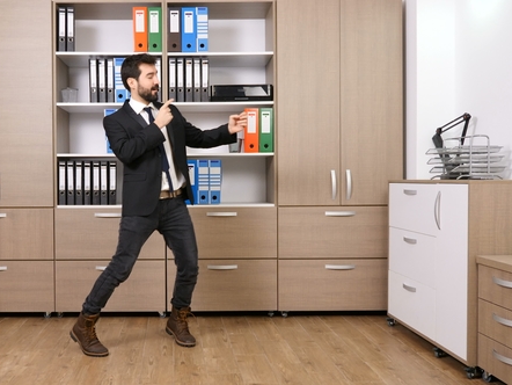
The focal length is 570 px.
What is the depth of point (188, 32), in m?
3.660
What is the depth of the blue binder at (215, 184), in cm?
370.3
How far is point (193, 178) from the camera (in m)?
3.707
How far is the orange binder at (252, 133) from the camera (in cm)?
367.0
